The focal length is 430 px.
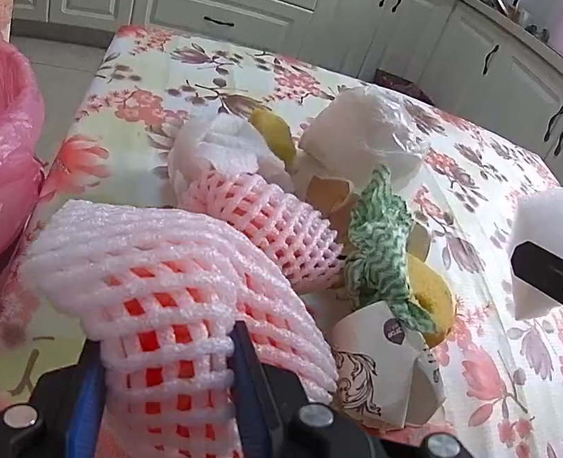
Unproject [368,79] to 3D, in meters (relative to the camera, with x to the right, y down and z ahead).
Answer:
(0.427, -0.673, 1.888)

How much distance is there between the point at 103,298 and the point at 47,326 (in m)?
0.127

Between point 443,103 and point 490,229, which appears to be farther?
point 443,103

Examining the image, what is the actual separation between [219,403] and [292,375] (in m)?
0.026

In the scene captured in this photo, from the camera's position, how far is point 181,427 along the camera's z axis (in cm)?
11.2

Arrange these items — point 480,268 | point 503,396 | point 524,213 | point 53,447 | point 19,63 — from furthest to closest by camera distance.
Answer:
point 480,268, point 503,396, point 19,63, point 524,213, point 53,447

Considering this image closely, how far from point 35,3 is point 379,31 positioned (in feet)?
4.988

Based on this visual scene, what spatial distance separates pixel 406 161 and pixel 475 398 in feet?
0.583

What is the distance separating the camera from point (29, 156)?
0.648ft

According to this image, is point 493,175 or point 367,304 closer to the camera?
point 367,304

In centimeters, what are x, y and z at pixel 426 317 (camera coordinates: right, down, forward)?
(8.4, 4.9, 23.2)

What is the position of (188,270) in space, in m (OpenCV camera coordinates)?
(-0.026, 0.012, 0.121)

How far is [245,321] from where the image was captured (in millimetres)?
129

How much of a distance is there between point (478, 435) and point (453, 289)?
131 mm

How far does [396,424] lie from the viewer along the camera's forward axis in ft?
0.688

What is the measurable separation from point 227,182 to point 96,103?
0.226m

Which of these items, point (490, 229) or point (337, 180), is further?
point (490, 229)

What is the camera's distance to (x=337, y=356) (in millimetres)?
230

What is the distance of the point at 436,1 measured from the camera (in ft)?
5.343

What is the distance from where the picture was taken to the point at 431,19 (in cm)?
168.9

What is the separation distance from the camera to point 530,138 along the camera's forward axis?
46.58 inches

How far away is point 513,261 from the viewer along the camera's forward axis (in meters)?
0.201

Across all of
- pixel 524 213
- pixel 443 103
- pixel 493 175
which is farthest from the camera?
pixel 443 103
